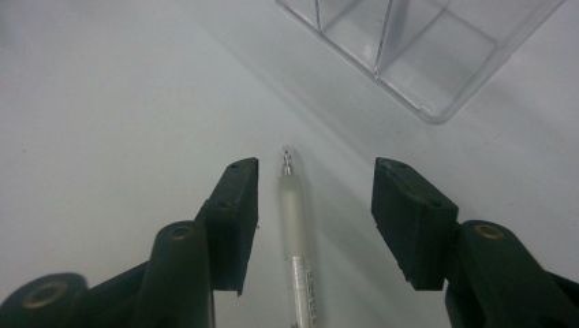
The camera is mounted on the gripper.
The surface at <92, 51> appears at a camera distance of 0.206 metres.
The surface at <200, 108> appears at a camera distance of 0.182 metres.
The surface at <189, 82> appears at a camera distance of 0.188 metres.
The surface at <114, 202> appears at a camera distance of 0.178 metres.
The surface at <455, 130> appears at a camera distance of 0.154 metres.
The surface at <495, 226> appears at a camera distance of 0.069 metres.
